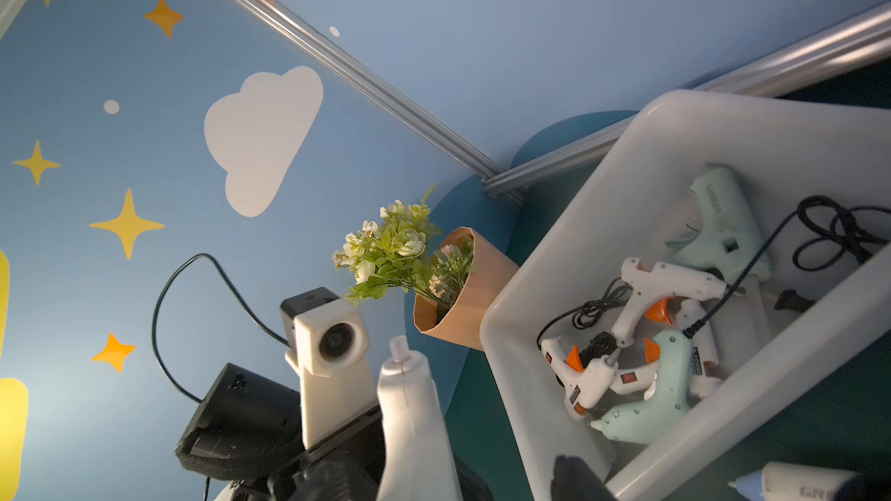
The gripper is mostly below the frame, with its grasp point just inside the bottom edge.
Pointing the fingers straight at the storage box @ (795,149) calls for a shift of 32.2 cm to the right and 5.5 cm up.
Measured from the camera, the storage box @ (795,149) is 31.2 cm away.
The remaining forward travel before the fingers are even with the white glue gun @ (669,282) is 29.7 cm.
The left/right gap between the gripper fingers and the white glue gun @ (669,282) measures 26.2 cm to the right.
